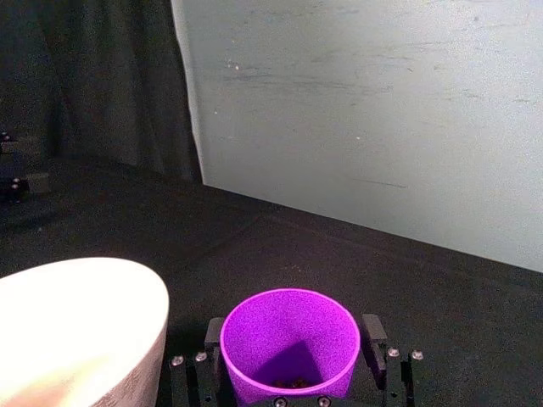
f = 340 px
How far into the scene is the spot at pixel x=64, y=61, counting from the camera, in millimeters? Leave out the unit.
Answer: 744
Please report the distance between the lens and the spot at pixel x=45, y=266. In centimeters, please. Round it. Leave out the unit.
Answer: 22
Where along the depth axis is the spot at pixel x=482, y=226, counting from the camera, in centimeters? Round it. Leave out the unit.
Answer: 61
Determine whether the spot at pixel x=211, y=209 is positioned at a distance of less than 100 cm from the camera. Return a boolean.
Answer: True
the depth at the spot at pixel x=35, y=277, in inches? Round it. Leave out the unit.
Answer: 8
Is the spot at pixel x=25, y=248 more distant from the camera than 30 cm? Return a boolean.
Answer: True
